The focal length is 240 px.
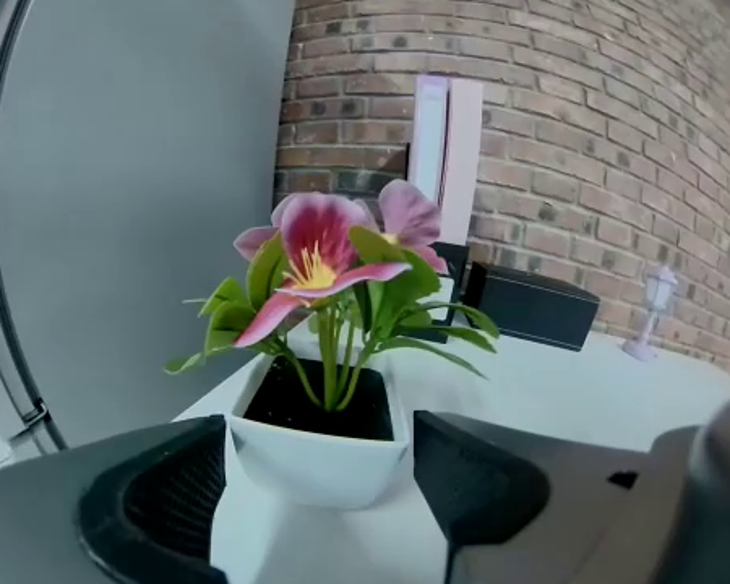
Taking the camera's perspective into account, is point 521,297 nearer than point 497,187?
Yes

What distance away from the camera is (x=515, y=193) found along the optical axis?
47.9cm

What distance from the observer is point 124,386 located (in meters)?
0.207

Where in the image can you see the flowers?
[326, 255]

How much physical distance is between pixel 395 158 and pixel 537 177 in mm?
313

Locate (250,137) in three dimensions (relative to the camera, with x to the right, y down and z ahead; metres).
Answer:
(-0.200, -0.288, 0.372)

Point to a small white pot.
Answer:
(315,459)

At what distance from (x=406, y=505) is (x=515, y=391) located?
187mm

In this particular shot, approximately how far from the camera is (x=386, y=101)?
468 mm

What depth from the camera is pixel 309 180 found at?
543 millimetres

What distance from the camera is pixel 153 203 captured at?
0.722 feet

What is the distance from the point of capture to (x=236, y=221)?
39.0cm

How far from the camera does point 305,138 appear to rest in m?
0.516

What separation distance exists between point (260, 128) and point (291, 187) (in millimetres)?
173

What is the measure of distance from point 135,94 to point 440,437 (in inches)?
15.30

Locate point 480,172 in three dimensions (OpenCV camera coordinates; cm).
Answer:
(25.2, -25.0, 48.1)

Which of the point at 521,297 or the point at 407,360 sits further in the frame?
the point at 521,297

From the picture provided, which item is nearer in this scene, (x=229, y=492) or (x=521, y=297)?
(x=229, y=492)

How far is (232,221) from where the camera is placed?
1.245 feet
